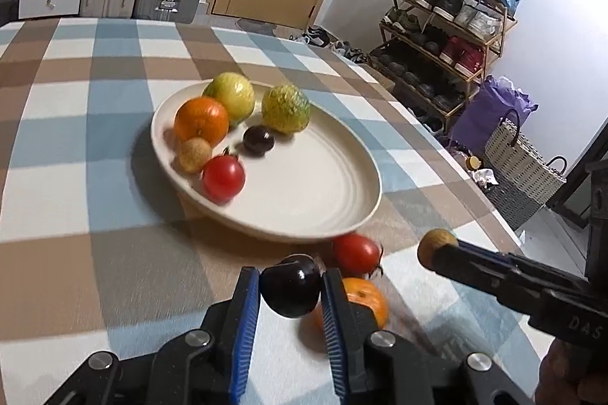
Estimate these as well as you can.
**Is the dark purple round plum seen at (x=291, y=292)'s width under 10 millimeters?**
No

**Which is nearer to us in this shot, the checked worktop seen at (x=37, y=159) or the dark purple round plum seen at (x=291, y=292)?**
The dark purple round plum is in front.

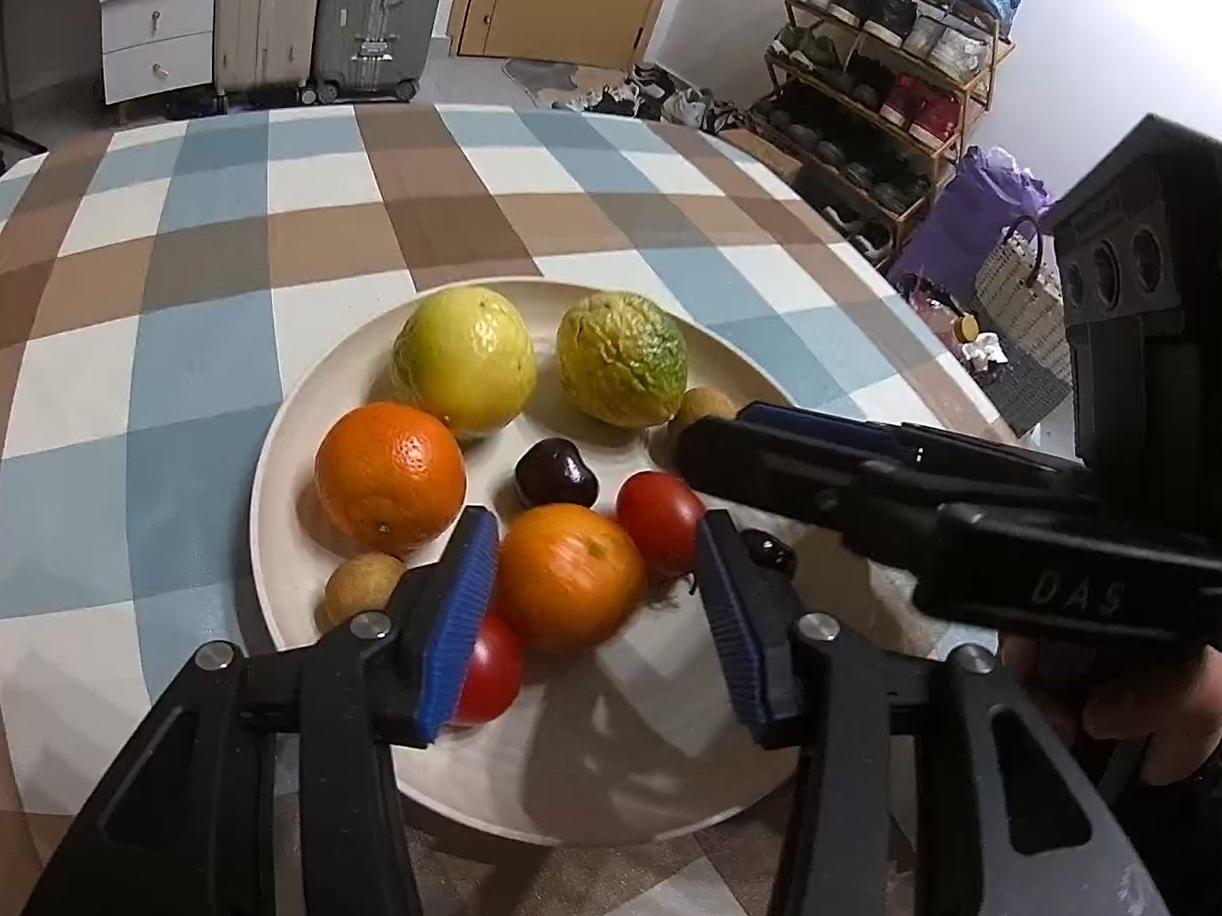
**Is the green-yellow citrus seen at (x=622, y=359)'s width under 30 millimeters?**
No

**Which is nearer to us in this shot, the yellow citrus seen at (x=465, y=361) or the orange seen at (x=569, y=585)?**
The orange is in front.

